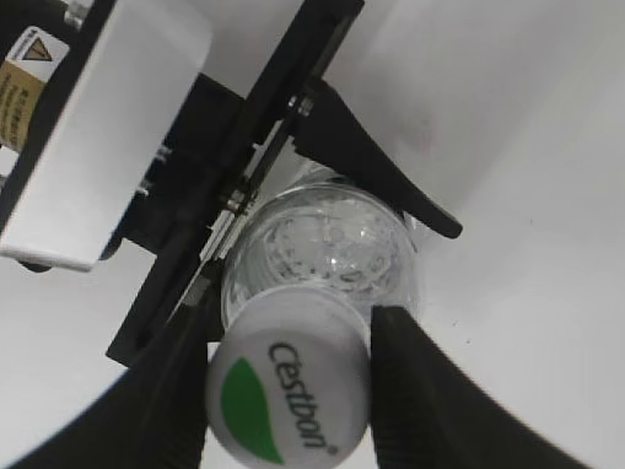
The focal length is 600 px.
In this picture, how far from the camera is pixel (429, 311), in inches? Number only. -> 7.5
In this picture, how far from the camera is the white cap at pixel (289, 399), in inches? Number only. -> 2.9
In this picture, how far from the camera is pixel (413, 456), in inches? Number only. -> 3.5
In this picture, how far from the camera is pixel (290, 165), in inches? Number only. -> 7.6
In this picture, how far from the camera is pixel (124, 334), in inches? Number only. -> 6.2
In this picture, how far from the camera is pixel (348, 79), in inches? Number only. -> 7.3
